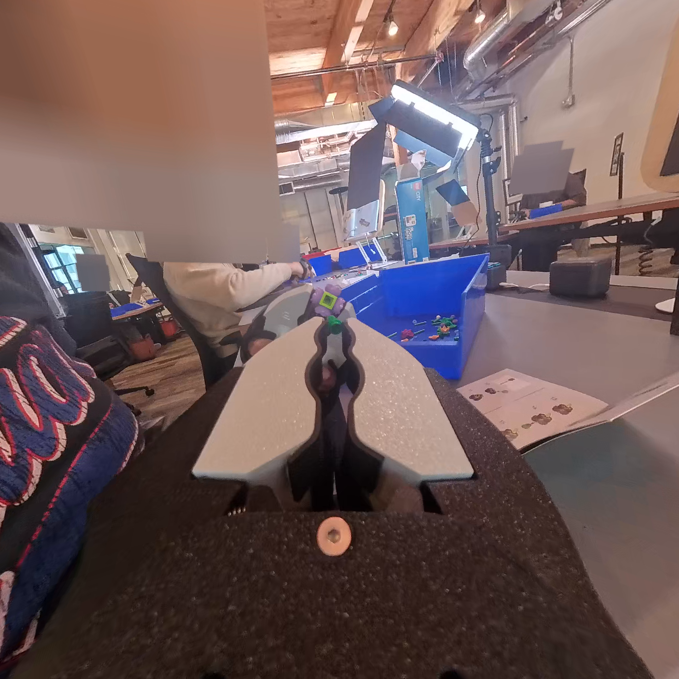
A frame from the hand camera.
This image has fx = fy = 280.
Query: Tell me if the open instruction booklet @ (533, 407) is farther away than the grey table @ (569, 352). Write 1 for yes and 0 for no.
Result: 0
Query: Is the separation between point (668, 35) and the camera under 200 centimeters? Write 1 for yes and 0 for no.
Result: 0
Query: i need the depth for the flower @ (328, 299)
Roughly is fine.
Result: 16 centimeters
